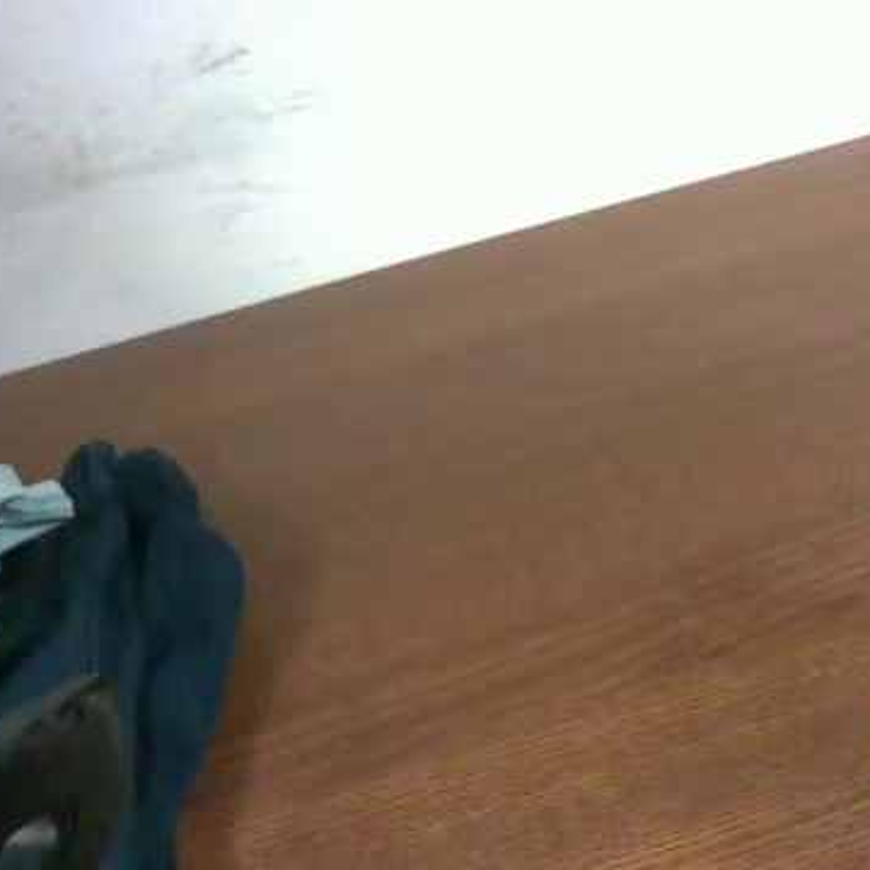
- Does the cloth seen at (x=109, y=602) lie left or right of the jaws?
- I'm going with left.
- What is the distance between the camera and the cloth seen at (x=109, y=602)?
- I'd estimate 29 cm.
